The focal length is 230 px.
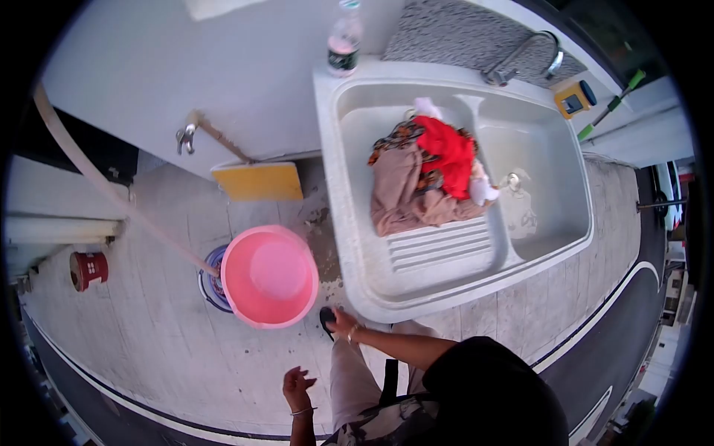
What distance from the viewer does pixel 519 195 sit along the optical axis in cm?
63.0

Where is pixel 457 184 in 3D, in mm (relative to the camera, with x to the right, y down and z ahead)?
(179, -86, 369)

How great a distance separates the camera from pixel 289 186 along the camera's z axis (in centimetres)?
100.1

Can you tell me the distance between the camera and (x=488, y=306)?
1.28 meters

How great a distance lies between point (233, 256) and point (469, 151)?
0.74 m

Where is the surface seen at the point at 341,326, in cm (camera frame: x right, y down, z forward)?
(-3.9, 25.2, 57.8)

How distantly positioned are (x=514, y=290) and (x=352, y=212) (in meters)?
1.50

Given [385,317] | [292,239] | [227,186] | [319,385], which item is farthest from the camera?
[319,385]

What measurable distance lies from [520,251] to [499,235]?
0.36 m

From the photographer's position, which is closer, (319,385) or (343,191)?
(343,191)

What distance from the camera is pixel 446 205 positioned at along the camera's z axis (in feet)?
1.21

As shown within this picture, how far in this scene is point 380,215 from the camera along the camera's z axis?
0.43 meters

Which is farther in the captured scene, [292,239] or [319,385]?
[319,385]

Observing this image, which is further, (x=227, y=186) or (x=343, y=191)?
(x=227, y=186)

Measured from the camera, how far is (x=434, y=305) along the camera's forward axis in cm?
38.8

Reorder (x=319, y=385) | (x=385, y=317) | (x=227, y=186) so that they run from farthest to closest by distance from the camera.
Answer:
(x=319, y=385), (x=227, y=186), (x=385, y=317)

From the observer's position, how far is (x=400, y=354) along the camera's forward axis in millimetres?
435

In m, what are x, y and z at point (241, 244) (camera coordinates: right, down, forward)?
(-0.379, 0.036, 0.690)

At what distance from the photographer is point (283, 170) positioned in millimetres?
904

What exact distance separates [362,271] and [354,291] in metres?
0.04

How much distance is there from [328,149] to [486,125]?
0.54 m

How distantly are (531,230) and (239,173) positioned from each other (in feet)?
3.98

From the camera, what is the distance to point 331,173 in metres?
0.38
